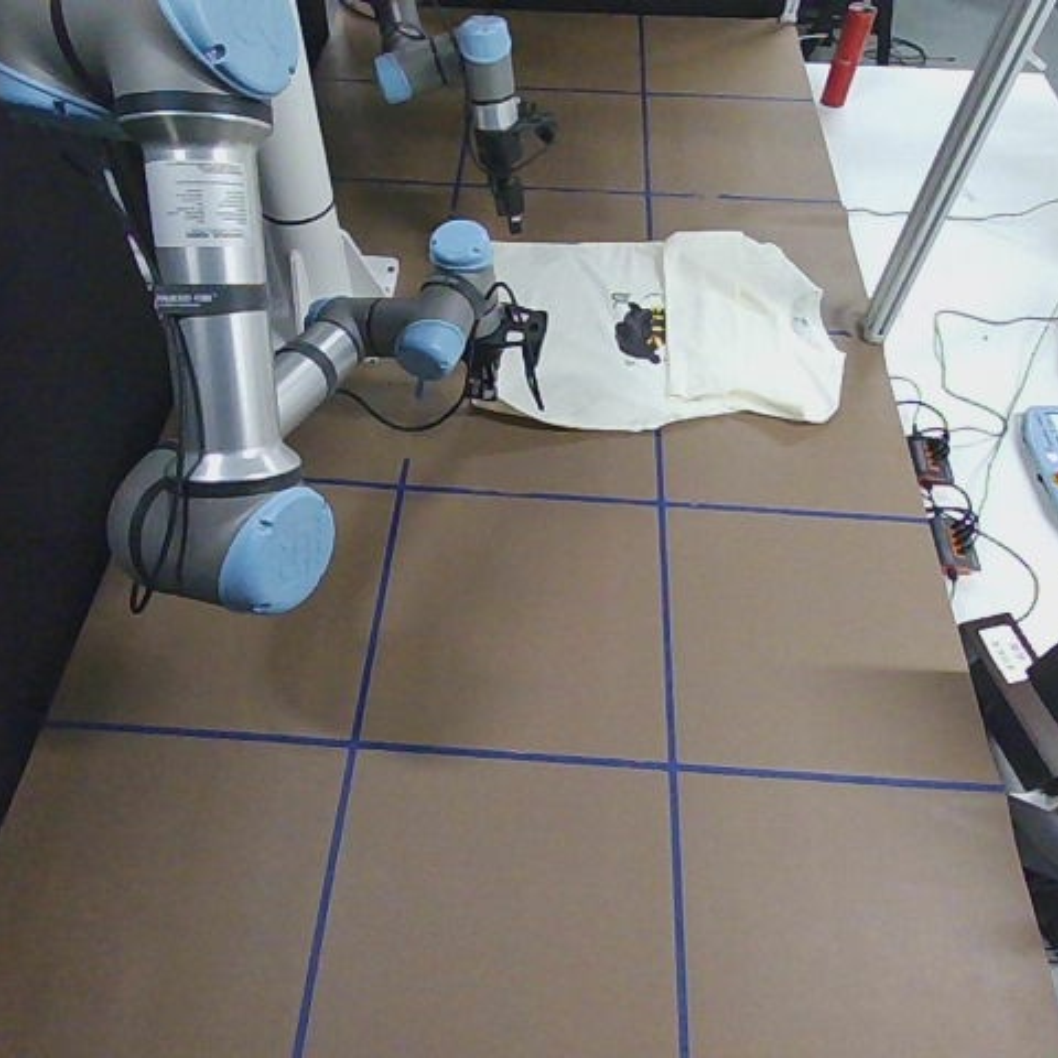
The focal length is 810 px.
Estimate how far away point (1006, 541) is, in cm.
132.0
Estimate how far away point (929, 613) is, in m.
1.13
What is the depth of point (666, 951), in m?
0.89
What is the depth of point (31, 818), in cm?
96.9
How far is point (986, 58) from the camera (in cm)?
106.2
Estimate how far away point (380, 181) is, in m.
1.71
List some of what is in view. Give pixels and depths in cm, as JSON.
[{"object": "far small orange electronics box", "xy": [929, 452], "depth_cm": 138.1}, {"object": "red cylinder bottle", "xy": [858, 31], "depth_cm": 194.6}, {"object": "aluminium frame post", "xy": [1012, 38], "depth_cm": 102.0}]
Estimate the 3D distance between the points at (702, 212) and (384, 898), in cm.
138.8
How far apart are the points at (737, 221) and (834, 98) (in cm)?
73.2
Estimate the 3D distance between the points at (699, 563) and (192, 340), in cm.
77.7
